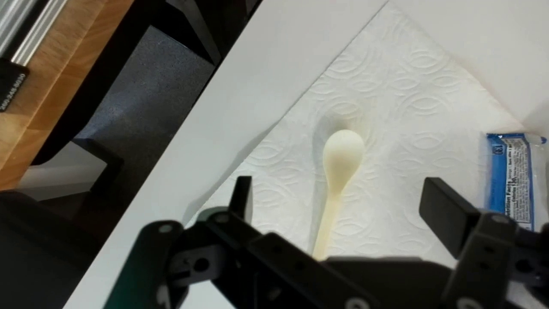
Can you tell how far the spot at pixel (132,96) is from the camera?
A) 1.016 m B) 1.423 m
A
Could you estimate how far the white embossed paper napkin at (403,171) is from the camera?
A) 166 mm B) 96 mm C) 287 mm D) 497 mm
C
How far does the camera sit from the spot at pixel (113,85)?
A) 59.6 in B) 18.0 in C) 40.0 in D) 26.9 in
C
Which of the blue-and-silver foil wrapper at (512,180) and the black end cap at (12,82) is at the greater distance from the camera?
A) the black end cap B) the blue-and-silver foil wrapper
B
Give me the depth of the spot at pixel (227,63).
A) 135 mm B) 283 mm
B
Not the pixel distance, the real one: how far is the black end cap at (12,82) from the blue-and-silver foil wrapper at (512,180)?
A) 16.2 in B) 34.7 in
A
